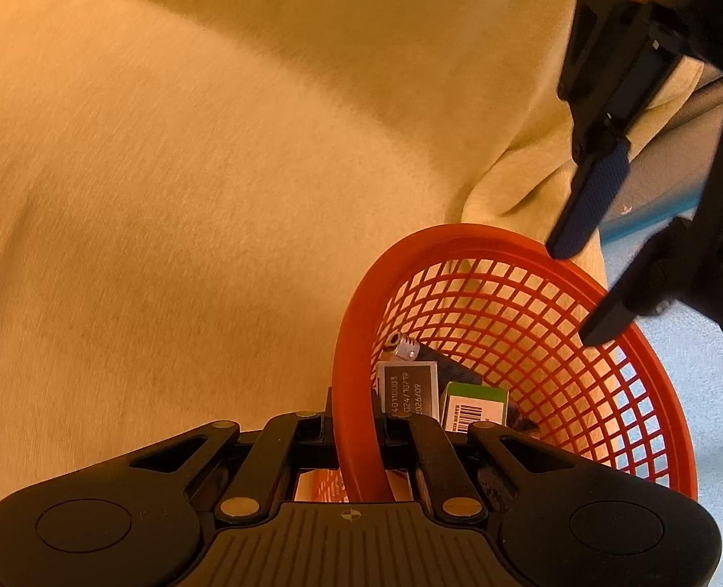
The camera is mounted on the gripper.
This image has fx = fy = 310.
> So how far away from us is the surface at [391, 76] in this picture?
approximately 30.6 cm
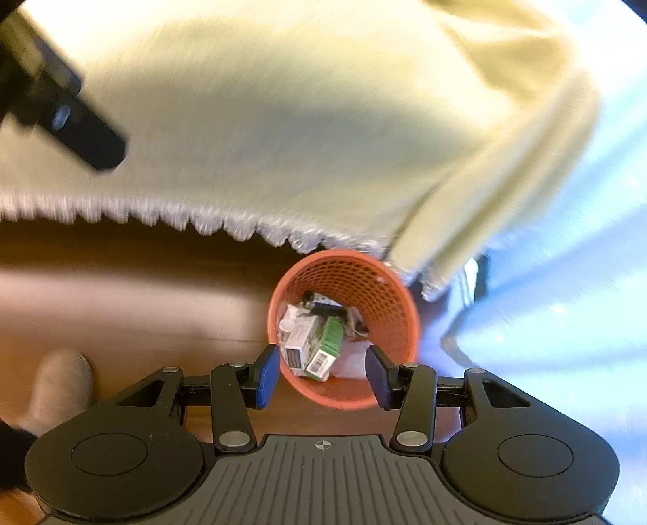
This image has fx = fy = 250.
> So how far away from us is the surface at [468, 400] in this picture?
approximately 6.6 cm
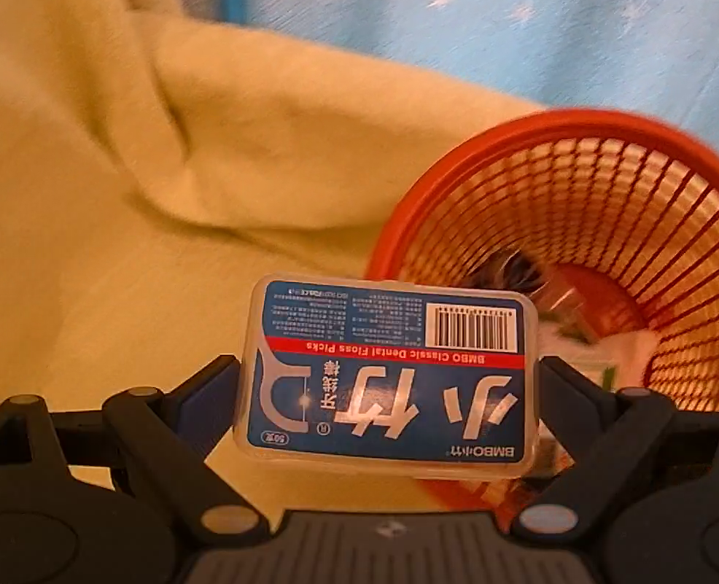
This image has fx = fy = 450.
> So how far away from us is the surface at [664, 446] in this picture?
approximately 7.4 cm
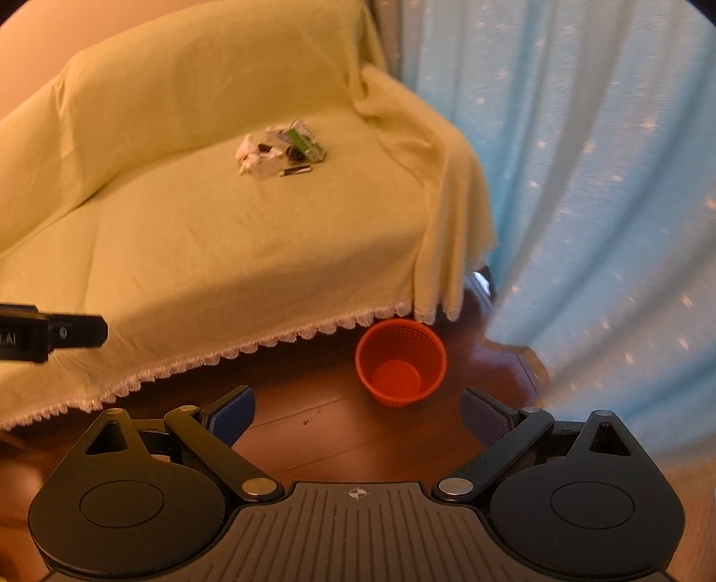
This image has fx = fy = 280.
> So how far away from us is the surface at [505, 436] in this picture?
approximately 7.2 cm
